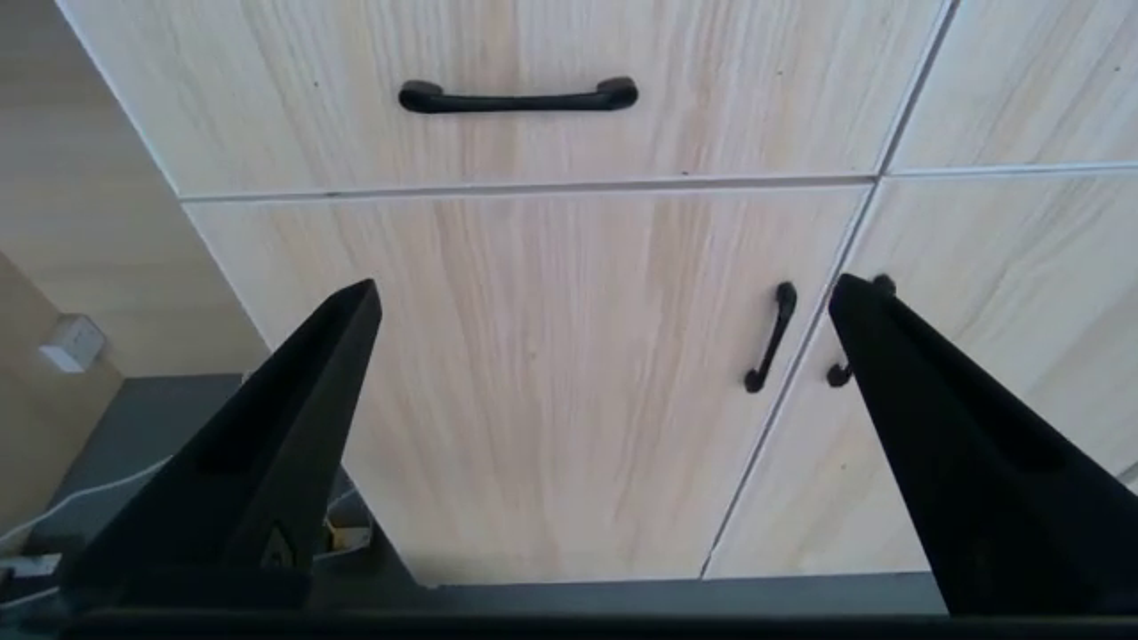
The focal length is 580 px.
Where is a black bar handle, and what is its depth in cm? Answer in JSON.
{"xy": [424, 98], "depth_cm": 32.8}
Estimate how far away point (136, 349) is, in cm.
115.0
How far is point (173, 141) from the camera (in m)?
0.341
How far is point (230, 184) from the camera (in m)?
0.366
